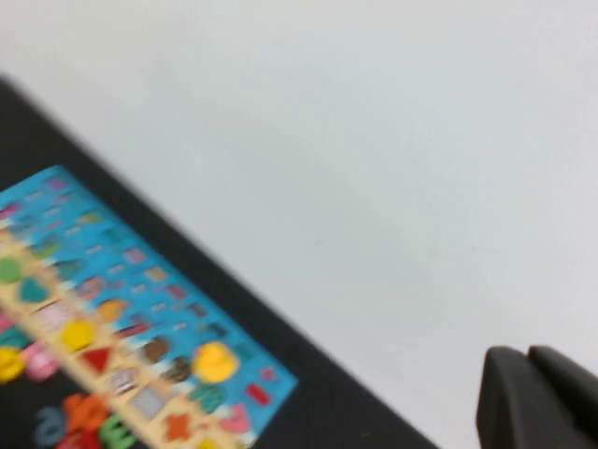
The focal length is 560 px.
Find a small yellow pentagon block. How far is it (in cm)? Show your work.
Position in the image: (78, 336)
Edge pixels: (72, 322), (84, 347)
Apparent size = sqrt((84 - 72)^2 + (347 - 322)^2) = 28 px
True size: about 3.3 cm
Depth = focal length * true size / apparent size = 560 * 3.3 / 28 = 66.0 cm
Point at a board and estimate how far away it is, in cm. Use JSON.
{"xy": [98, 311], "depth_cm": 68.0}
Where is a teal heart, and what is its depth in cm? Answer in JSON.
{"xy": [34, 292], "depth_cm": 66.1}
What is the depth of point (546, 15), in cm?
47.8
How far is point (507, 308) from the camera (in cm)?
61.7
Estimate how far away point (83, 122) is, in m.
0.862
